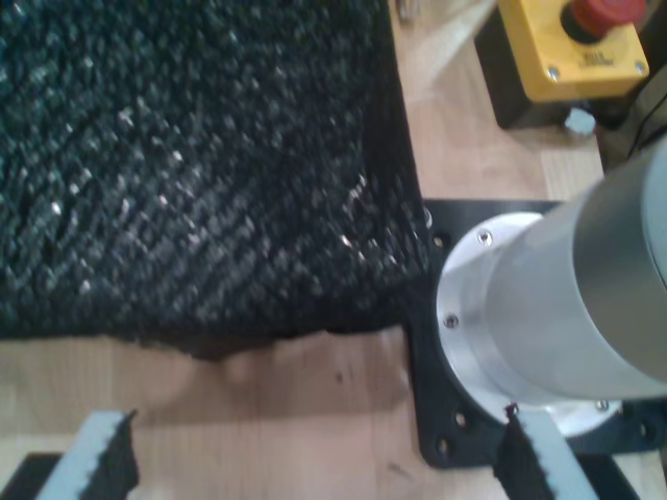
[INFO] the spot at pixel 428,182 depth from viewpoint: 0.379 m.
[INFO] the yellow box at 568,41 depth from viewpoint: 0.346 m.
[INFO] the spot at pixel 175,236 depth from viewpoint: 0.238 m.
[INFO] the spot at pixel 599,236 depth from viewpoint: 0.242 m.
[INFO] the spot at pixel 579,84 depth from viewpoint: 0.343 m.
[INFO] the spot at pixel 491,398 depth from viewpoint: 0.327 m.
